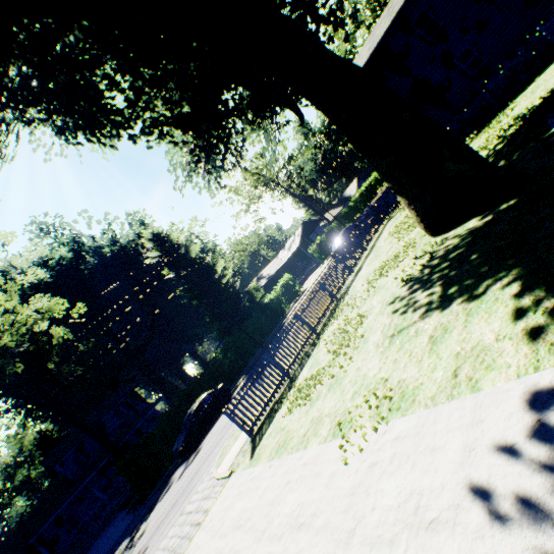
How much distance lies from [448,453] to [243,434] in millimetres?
9304

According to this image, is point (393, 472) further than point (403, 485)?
Yes

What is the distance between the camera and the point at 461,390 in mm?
4016

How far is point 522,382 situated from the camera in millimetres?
3332

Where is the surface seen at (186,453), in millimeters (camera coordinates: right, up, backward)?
(-5260, -10346, -19654)

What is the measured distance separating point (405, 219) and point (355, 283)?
14.1 ft

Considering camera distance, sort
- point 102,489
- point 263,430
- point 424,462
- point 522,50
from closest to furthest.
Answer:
point 424,462
point 263,430
point 522,50
point 102,489

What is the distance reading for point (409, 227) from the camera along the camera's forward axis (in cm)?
1335

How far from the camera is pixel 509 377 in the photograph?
3.53m

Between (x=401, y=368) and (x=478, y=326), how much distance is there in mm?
1534

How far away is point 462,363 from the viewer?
14.3ft

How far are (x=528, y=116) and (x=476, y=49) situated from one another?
12940 mm

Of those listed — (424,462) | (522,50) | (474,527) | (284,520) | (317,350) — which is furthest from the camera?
(522,50)

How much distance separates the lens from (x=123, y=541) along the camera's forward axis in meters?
17.2

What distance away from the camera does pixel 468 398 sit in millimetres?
3818

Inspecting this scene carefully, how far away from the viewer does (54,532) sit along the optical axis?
109 ft

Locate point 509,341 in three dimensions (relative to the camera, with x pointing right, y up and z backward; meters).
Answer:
(2.83, -0.78, -3.90)

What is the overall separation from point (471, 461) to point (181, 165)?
16709mm

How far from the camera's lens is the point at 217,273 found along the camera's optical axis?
127 feet

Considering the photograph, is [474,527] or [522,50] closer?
[474,527]

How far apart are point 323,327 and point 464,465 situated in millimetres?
10398

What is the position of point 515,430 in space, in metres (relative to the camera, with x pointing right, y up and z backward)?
(2.23, -1.43, -3.03)

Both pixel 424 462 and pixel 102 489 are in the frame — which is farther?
pixel 102 489
